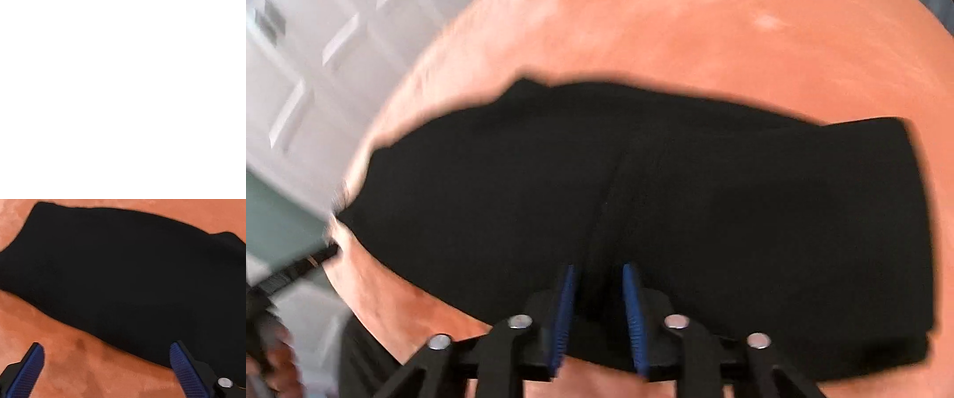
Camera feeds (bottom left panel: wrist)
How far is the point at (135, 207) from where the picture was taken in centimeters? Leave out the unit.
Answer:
30.7
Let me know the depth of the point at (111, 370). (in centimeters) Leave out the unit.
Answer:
18.6
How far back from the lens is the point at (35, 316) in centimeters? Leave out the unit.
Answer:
19.7
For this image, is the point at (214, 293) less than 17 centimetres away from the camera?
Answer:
No.
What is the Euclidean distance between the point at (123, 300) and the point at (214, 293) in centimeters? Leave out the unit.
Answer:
12.7
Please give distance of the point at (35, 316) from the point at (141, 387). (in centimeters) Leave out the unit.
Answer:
14.0
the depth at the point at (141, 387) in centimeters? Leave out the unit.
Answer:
18.2
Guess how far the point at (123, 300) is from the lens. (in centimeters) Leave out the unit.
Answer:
20.9
